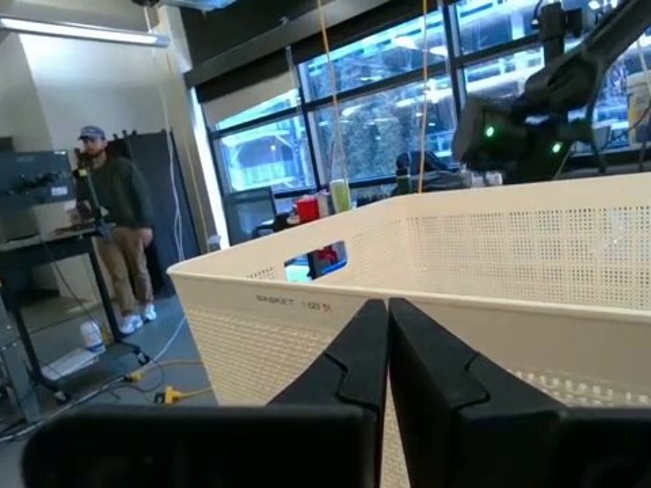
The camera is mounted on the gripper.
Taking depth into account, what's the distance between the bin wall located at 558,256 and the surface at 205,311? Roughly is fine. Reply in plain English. They're about 32 centimeters apart.
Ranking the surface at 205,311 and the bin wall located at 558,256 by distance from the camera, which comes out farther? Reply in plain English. Farther: the bin wall located at 558,256
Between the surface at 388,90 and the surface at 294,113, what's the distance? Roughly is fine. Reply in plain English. approx 101 centimeters
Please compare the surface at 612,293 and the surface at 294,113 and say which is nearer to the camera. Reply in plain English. Should be the surface at 612,293.
